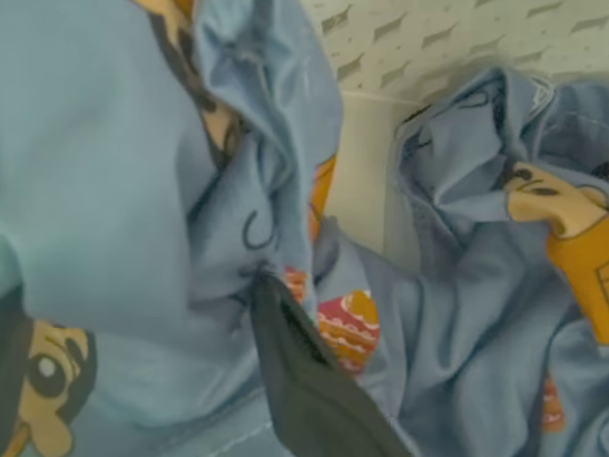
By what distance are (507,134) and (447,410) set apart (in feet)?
0.203

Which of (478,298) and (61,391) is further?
(478,298)

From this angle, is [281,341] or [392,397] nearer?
[281,341]

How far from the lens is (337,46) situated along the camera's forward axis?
116 millimetres

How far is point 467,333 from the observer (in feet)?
0.440

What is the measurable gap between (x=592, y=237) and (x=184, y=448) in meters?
0.089

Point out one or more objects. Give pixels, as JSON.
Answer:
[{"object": "clothes", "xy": [69, 146]}]

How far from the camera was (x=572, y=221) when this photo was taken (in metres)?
0.124

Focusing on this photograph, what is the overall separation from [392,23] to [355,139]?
0.032 m

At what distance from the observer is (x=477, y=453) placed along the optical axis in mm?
132

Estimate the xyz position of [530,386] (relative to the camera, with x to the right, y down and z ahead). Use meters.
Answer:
(0.047, 0.034, 0.136)

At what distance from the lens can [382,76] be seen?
0.426 feet

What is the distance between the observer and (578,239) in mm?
125

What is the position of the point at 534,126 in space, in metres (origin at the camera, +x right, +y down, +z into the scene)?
(0.048, -0.022, 0.131)

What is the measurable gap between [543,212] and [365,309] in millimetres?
40

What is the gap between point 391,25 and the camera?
4.37 inches

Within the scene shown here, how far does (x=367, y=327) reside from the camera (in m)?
0.121
